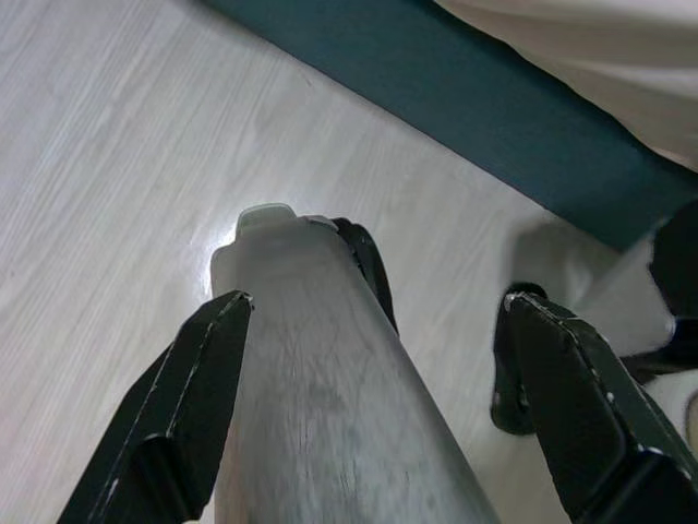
Along the camera's viewing axis, the spot at [551, 282] is 24.6in out.
The spot at [411, 103] has a depth from the camera of 20.9in.
Relative to the camera, the spot at [244, 122] sits at a depth of 21.6in.
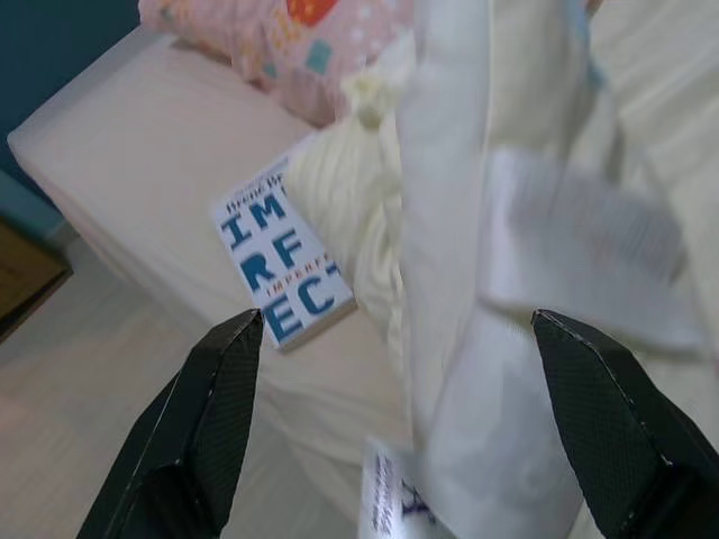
Along the camera's viewing axis, the spot at [289, 124] is 21.1in out.
The spot at [656, 174] has a depth from the camera of 11.0in.
Relative to the camera, the spot at [337, 394] sits at a depth of 12.8in.
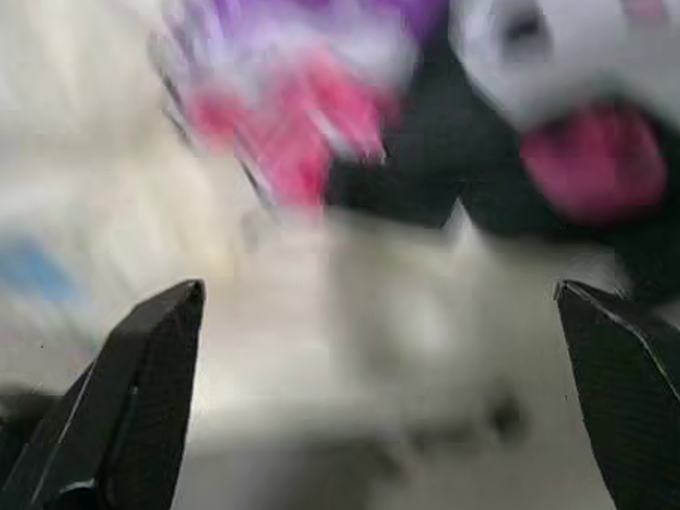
Along the camera's viewing axis, the spot at [634, 425] is 3.4in out.
The spot at [615, 323] has a depth from the camera of 3.6in.
Relative to the camera, the spot at [640, 403] sits at a depth of 3.3in.
